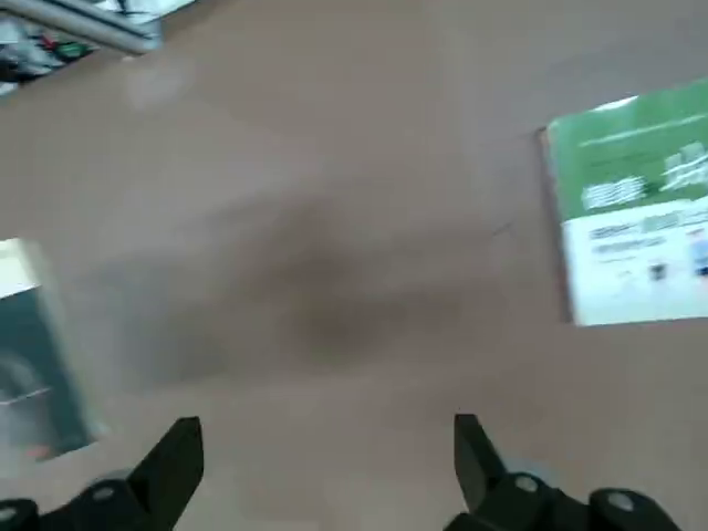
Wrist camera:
Prompt: fingers -> the green book at (627,159): lateral, vertical, depth, in cm?
Response: right 29.5, up 13.3, forward 31.2

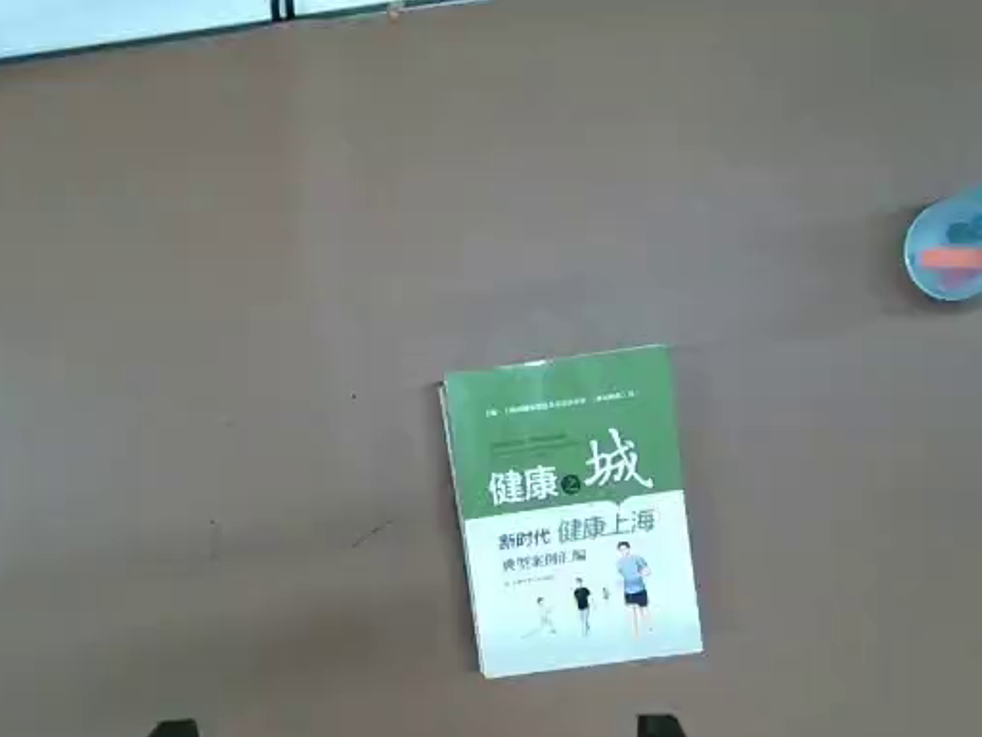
Prompt: fingers -> the book at (563,448): lateral, vertical, depth, in cm?
Response: right 8.2, up 1.5, forward 42.0

